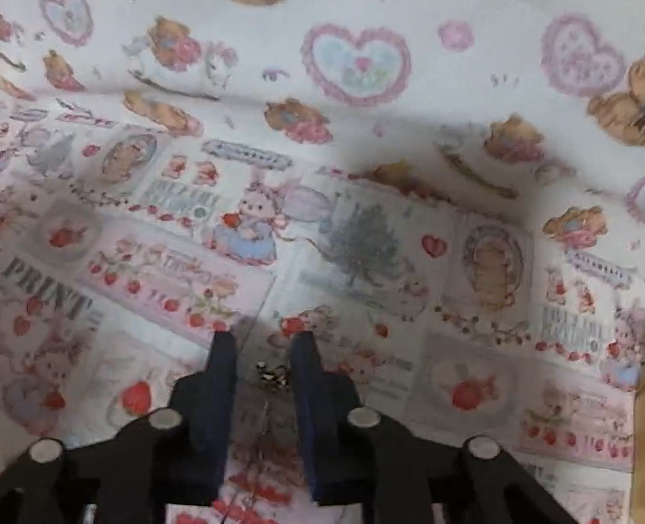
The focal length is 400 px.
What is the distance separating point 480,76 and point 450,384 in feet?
0.333

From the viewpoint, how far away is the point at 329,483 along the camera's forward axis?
70mm

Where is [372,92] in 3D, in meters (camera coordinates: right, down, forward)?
(0.019, -0.058, 0.127)

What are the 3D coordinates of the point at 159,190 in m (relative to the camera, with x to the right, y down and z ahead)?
(-0.071, -0.031, 0.161)

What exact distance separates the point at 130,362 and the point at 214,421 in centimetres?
6.2

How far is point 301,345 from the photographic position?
0.374ft

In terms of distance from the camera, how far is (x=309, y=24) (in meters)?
0.111

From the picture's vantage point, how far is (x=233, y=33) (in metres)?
0.121

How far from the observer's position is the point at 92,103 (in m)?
0.179

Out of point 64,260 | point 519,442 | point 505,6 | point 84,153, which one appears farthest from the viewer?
point 84,153

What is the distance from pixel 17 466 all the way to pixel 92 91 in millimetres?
185

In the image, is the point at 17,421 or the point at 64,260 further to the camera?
the point at 64,260

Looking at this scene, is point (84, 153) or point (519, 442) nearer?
point (519, 442)

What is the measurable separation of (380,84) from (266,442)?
0.123 metres

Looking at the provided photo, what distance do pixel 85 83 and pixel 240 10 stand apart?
0.107 meters

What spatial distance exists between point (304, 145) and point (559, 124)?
10.4 cm

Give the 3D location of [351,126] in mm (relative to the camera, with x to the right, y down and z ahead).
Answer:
(12, -51, 146)

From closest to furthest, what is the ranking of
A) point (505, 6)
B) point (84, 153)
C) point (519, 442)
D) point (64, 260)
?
1. point (505, 6)
2. point (519, 442)
3. point (64, 260)
4. point (84, 153)

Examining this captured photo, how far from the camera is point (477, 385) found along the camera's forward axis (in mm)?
129

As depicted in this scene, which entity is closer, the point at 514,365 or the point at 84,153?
the point at 514,365

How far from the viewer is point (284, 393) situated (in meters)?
0.125

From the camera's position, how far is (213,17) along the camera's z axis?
0.116 metres

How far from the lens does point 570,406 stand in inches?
4.88
